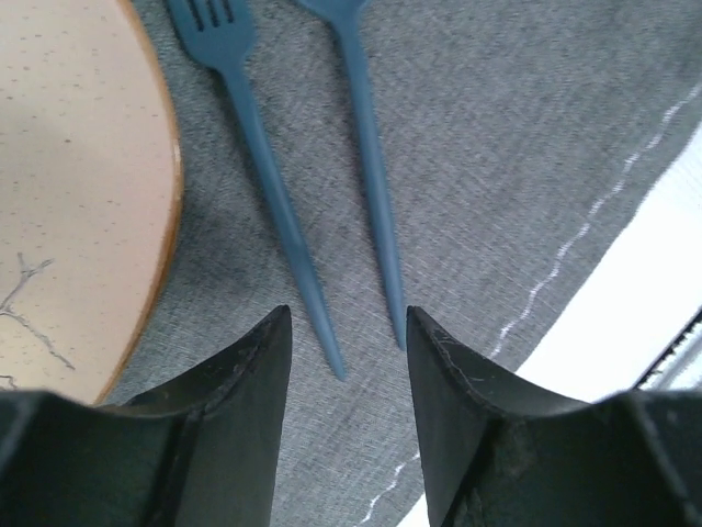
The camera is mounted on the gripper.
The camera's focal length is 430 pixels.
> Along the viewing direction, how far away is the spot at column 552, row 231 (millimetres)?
192 mm from the camera.
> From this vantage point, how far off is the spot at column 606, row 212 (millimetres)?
Estimated at 196 mm.
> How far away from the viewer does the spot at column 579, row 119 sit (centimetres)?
It's about 17.7 cm away.
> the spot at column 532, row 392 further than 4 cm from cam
Yes.
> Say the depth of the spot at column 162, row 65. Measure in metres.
Roughly 0.132 m from the viewpoint.
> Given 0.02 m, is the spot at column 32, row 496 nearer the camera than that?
No.
